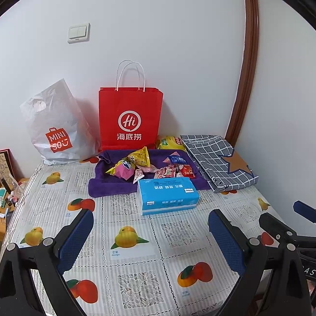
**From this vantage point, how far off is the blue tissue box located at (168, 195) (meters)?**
Maybe 0.366m.

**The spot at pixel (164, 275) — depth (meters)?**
0.233m, roughly.

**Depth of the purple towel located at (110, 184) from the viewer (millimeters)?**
Close to 402mm.

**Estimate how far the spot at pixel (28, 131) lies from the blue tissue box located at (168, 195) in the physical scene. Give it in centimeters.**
About 54.8cm.

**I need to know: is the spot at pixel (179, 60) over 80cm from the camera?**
No

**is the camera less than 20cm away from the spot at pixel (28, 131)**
No

